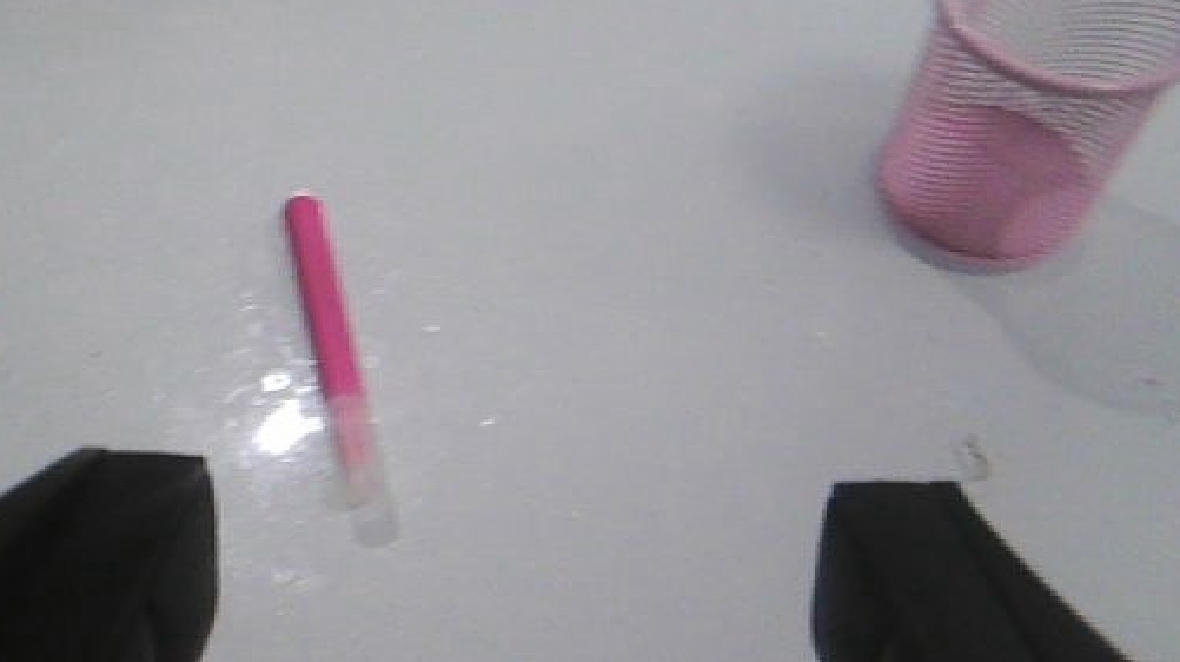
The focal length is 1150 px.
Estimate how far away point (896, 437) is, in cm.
39.7
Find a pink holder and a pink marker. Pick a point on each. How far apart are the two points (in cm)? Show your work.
Pink holder: pixel (1070, 12), depth ≈ 42.1 cm
Pink marker: pixel (342, 389), depth ≈ 40.3 cm
Difference across the image ≈ 29.3 cm
Depth difference = 42.1 − 40.3 = 1.8 cm
Total distance = √(difference across the image² + depth difference²) = √(29.3² + 1.8²) = 29.4 cm
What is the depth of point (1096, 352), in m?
0.413
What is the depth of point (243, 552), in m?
0.380
